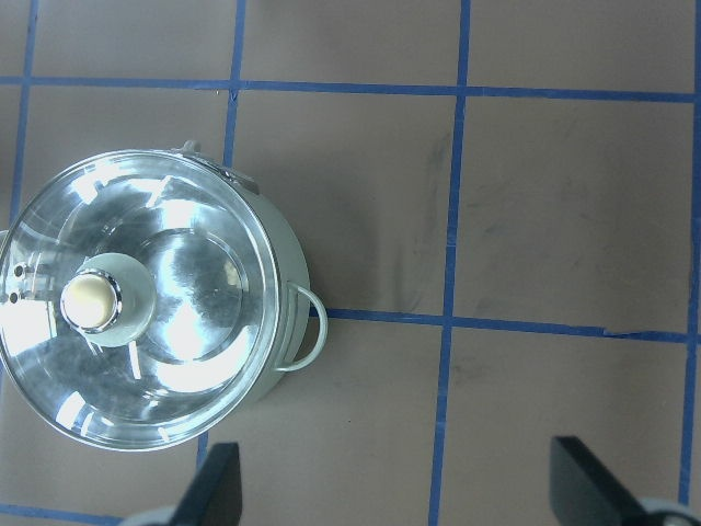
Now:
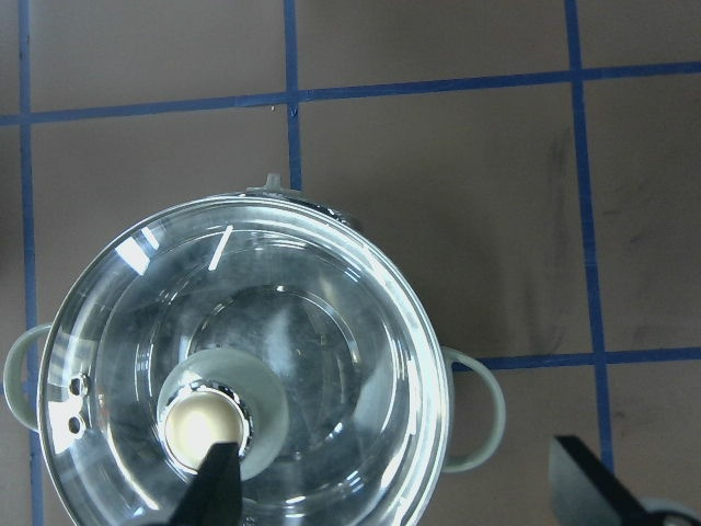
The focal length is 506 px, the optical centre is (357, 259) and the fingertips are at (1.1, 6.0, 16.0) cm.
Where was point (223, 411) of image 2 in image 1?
[105, 291]
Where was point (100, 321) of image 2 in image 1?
[47, 232]
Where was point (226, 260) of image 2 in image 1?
[154, 204]
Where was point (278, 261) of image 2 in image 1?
[195, 210]
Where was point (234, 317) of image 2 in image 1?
[158, 251]
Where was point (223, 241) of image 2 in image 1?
[150, 187]
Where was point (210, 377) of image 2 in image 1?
[105, 269]
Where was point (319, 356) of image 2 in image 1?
[218, 287]
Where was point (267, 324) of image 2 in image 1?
[183, 259]
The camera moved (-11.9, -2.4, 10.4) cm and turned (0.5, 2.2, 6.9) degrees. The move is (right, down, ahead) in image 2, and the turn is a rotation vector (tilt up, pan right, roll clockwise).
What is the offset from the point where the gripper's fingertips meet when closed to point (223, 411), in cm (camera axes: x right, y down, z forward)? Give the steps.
Match in image 1: (105, 291)
Lens distortion: small
Corrected for the turn = (105, 291) rotated by (-0.5, -2.2, -6.9) degrees = (86, 328)
Disparity in x = 86 - 223 = -137 px
Pixels from centre = 86 - 357 = -271 px
Depth = (focal length · move right - pixels from centre · move ahead) / disparity = (506 · (-11.9) - (-271) · 10.4) / (-137) = (-6021.4 - (-2818.4)) / (-137) = -3203 / (-137) = 23.4 cm
Right of the camera = (x - centre x) · depth / focal length = (223 - 357) · 23.4 / 506 = -6.2 cm
Down from the camera = (y - centre y) · depth / focal length = (411 - 259) · 23.4 / 506 = 7.0 cm
From the fingertips = (right, down, depth) - fingertips = (-6.2, 7.0, 23.4) - (1.1, 6.0, 16.0) = (-7.3, 1.0, 7.4) cm
Would the fingertips close on that exact spot? no
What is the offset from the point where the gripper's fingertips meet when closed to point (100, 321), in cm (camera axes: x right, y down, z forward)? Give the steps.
Match in image 1: (47, 232)
Lens distortion: small
Corrected for the turn = (47, 232) rotated by (-0.5, -2.2, -6.9) degrees = (19, 275)
Disparity in x = 19 - 100 = -81 px
Pixels from centre = 19 - 357 = -338 px
Depth = (focal length · move right - pixels from centre · move ahead) / disparity = (506 · (-11.9) - (-338) · 10.4) / (-81) = (-6021.4 - (-3515.2)) / (-81) = -2506.2 / (-81) = 30.9 cm
Right of the camera = (x - centre x) · depth / focal length = (100 - 357) · 30.9 / 506 = -15.7 cm
Down from the camera = (y - centre y) · depth / focal length = (321 - 259) · 30.9 / 506 = 3.8 cm
From the fingertips = (right, down, depth) - fingertips = (-15.7, 3.8, 30.9) - (1.1, 6.0, 16.0) = (-16.8, -2.2, 14.9) cm
Would the fingertips close on that exact spot? no
